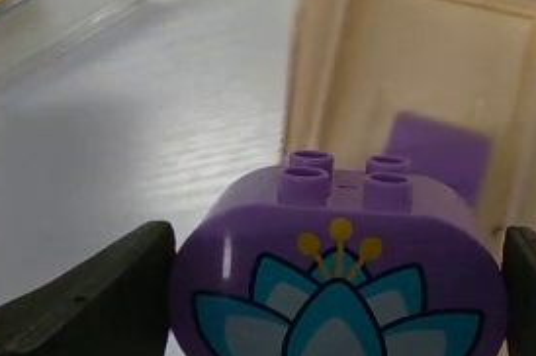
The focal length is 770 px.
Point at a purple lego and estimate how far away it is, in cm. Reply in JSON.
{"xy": [331, 284], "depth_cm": 13.9}
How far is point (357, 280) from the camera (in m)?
0.14
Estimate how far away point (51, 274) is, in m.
0.27
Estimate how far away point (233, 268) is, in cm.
13.9
